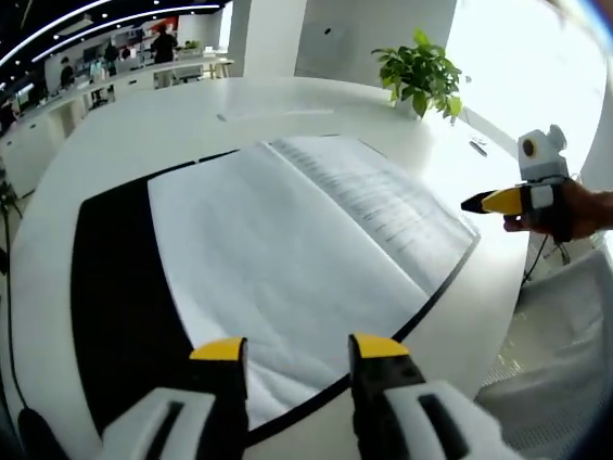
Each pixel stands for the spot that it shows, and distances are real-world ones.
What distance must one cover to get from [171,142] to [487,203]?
453 mm

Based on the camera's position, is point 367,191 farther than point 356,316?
Yes

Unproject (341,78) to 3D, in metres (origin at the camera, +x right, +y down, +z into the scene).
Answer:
(0.492, -2.054, 2.591)

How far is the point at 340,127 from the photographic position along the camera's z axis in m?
0.465

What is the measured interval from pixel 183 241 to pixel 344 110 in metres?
0.580

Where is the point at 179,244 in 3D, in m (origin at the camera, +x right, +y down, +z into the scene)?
(-0.116, 0.013, 0.186)

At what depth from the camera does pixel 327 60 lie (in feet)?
8.391

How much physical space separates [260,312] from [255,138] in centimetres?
30.3

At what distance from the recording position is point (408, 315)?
6.66 inches

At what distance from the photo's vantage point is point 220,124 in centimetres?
39.4

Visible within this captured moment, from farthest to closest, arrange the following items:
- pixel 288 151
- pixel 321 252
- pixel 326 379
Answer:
1. pixel 288 151
2. pixel 321 252
3. pixel 326 379

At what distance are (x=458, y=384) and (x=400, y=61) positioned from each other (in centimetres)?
95.1

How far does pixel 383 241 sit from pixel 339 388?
0.145 meters

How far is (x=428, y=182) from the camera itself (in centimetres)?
35.8

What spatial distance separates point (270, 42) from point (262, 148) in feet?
8.992

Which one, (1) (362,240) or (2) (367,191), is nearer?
(1) (362,240)

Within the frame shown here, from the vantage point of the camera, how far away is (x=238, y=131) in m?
0.372

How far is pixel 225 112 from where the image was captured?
0.448 m

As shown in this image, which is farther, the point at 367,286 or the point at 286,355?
the point at 367,286

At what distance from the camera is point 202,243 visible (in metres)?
0.191

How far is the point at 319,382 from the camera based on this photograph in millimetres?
128

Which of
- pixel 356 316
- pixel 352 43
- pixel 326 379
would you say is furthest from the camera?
pixel 352 43

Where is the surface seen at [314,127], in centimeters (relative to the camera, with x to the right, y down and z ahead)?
(1.7, -20.9, 43.4)
